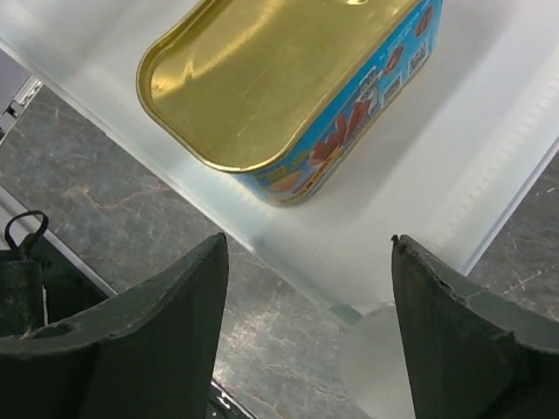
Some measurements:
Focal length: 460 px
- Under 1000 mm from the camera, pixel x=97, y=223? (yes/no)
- yes
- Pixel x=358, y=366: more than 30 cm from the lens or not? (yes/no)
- no
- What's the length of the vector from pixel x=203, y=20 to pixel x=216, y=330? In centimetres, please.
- about 9.1 cm
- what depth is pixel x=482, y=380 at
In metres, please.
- about 0.068 m
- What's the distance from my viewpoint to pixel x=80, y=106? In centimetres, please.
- about 19.8 cm
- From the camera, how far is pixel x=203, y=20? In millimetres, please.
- about 134 mm
